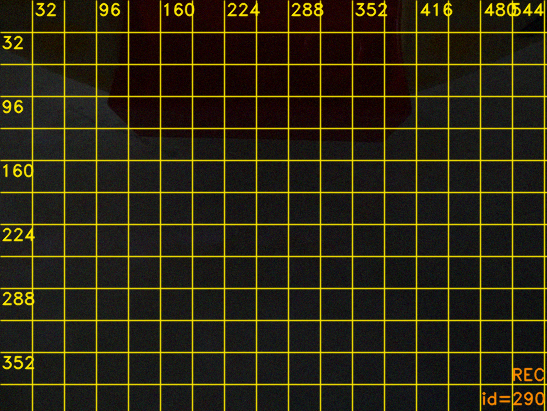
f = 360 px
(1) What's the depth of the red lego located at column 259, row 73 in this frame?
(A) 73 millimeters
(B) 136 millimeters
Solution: A
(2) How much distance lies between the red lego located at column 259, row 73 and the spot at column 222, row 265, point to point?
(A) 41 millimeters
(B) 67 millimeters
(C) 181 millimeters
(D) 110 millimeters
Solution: B
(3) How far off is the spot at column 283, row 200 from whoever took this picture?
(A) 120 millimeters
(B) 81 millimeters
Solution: A
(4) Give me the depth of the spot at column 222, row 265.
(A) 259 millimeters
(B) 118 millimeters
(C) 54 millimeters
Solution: B
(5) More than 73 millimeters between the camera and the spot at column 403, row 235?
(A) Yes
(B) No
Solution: A
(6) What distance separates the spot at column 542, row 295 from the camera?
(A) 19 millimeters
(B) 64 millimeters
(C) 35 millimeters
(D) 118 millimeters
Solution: D
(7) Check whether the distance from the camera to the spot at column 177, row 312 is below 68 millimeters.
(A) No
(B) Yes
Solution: A
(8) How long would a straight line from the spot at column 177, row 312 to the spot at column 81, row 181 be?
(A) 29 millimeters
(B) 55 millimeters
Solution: B
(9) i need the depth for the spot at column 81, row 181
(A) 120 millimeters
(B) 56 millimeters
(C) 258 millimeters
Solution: A
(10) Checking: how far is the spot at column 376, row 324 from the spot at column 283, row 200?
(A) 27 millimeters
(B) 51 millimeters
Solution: B
